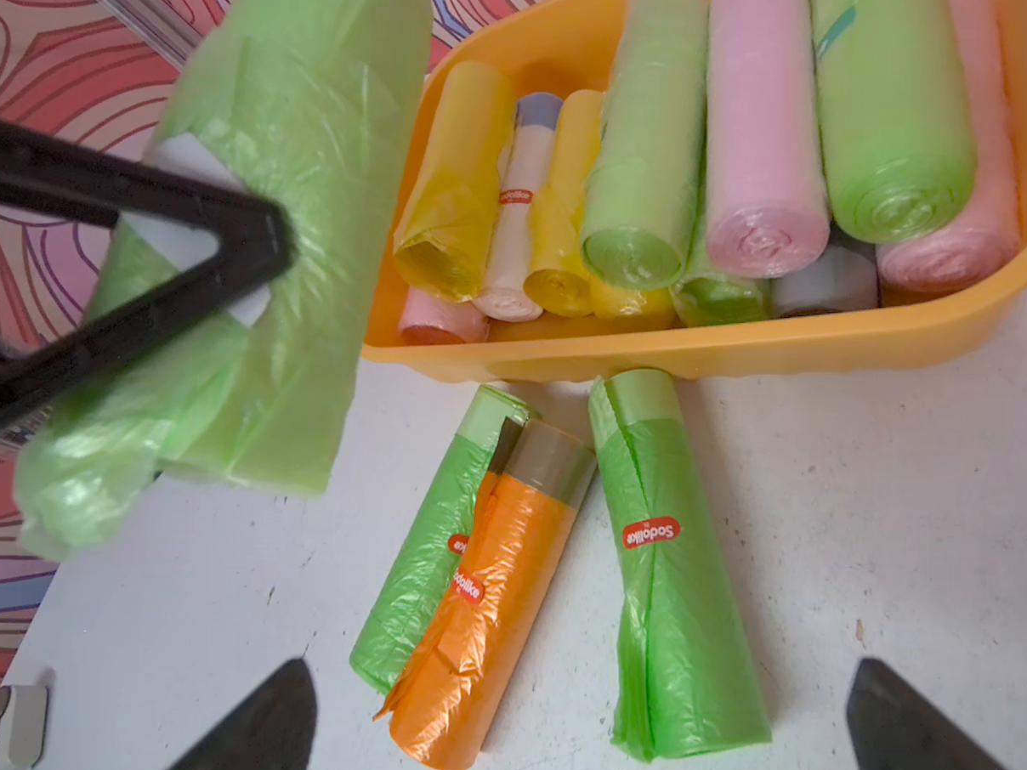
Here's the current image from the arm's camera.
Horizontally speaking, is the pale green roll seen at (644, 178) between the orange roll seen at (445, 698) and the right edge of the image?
yes
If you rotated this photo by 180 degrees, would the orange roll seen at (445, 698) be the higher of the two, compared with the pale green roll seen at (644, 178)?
yes
